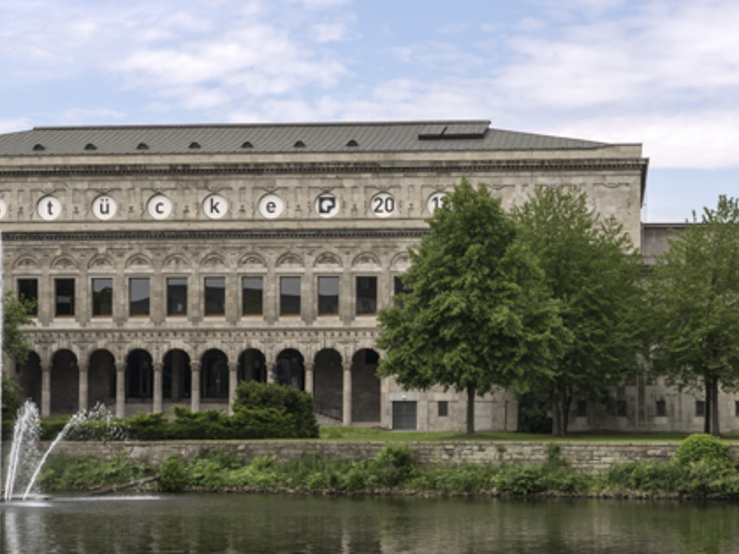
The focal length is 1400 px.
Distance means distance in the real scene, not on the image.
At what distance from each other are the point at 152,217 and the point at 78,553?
48.1 meters

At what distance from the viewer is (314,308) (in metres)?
75.3

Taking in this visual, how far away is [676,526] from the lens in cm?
3654

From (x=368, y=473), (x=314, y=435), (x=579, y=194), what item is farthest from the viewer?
(x=579, y=194)

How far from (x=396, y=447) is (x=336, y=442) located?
254 cm

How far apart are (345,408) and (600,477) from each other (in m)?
29.0

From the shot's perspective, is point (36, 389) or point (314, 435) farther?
point (36, 389)

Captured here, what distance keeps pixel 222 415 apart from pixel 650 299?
18.9 meters

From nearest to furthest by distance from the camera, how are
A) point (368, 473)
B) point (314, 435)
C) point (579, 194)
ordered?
1. point (368, 473)
2. point (314, 435)
3. point (579, 194)

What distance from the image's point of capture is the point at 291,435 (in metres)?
54.3

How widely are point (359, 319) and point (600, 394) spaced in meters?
16.2

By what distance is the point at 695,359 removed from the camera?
190 ft

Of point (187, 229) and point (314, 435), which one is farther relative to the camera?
point (187, 229)

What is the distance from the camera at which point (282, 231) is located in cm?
7493

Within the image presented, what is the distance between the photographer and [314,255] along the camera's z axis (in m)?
75.5

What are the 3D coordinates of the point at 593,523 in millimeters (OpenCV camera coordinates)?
(5917, 6506, 37335)

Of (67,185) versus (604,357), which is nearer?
(604,357)

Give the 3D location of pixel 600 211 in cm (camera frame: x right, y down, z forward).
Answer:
(1239, -349, 7582)

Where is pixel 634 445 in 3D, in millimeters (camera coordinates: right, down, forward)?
(8757, 5593, 46865)

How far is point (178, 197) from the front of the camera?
77.1 meters

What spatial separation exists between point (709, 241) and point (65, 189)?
1412 inches

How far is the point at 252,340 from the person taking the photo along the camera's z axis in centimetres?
7537

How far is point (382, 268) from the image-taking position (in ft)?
247
